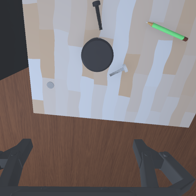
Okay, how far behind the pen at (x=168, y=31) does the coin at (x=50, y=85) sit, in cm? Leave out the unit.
6.2
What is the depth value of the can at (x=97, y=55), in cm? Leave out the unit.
26.6
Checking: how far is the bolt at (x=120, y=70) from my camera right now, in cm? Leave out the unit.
38.9
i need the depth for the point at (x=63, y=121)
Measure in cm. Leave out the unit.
128.4
